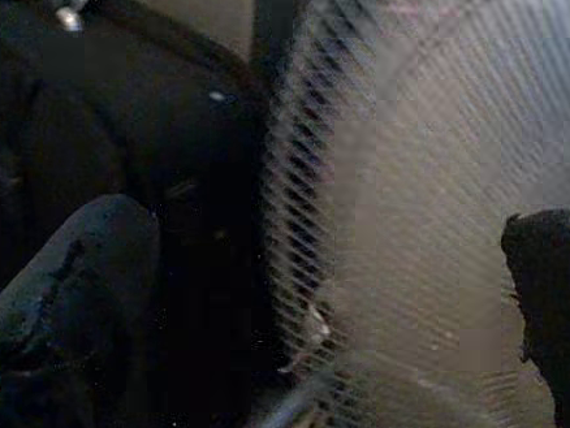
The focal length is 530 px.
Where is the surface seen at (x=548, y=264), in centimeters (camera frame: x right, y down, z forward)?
(4.4, 0.8, 8.8)

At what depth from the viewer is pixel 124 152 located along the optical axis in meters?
0.436

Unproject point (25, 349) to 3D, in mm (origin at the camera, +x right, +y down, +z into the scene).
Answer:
(-30, 16, 63)

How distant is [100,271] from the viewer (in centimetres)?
7.5

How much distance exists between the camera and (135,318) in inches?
3.20

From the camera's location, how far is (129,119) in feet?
1.455

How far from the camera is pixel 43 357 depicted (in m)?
0.065

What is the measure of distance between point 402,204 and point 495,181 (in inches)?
1.69

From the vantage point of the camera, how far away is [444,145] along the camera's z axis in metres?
0.220

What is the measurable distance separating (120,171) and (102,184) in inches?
1.05

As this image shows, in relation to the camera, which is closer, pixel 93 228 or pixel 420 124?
pixel 93 228

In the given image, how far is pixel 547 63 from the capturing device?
0.183 meters

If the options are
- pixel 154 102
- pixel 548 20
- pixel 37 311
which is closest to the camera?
pixel 37 311

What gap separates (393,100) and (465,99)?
0.100 feet

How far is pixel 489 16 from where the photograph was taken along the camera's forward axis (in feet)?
0.612

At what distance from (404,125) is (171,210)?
0.964 ft

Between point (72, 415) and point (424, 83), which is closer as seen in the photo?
point (72, 415)

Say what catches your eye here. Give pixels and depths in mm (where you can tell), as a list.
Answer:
- black suitcase [73, 120]
- big fan [501, 120]: 202 mm
